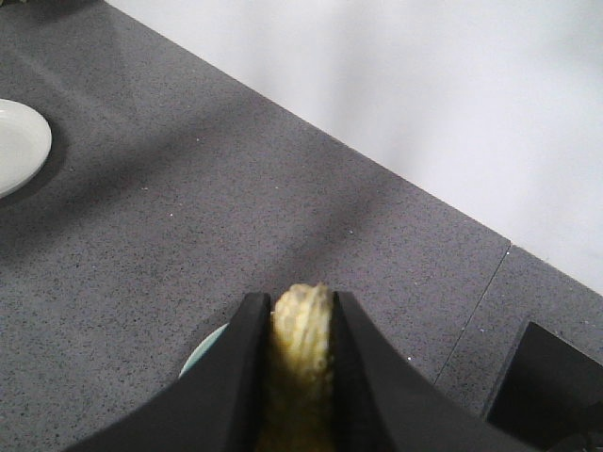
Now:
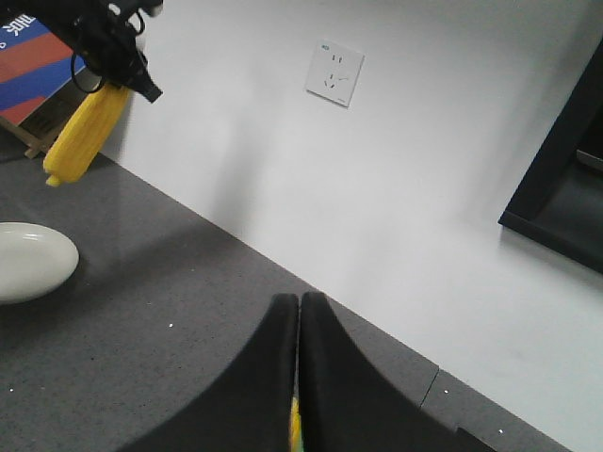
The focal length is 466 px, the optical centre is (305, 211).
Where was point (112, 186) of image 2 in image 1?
[97, 34]
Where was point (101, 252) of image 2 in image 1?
[85, 126]
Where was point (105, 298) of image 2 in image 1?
[91, 187]
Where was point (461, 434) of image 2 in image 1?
[532, 330]
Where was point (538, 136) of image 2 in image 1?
out of view
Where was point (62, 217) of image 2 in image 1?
[37, 82]
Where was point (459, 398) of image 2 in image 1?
[534, 283]
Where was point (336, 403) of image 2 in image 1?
on the gripper
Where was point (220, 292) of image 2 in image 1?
[231, 166]
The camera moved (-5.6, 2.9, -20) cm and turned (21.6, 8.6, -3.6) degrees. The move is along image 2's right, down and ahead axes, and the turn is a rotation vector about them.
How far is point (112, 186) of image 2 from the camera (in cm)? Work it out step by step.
In image 1: (97, 34)
Lens distortion: small
With the camera's turn undone = (97, 34) rotated by (-21.6, -8.6, 3.6) degrees = (32, 197)
Shift in x = 32 - 112 = -80 px
Pixels from centre = 32 - 305 = -273 px
Depth = (focal length * move right - pixels from centre * move ahead) / shift = (466 * (-5.6) - (-273) * (-20)) / (-80) = (-2609.6 - 5460) / (-80) = -8069.6 / (-80) = 100.9 cm
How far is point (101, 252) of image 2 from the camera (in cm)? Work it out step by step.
In image 1: (85, 126)
Lens distortion: small
With the camera's turn undone = (85, 126) rotated by (-21.6, -8.6, 3.6) degrees = (-7, 287)
Shift in x = -7 - 101 = -108 px
Pixels from centre = -7 - 305 = -312 px
Depth = (focal length * move right - pixels from centre * move ahead) / shift = (466 * (-5.6) - (-312) * (-20)) / (-108) = (-2609.6 - 6240) / (-108) = -8849.6 / (-108) = 81.9 cm
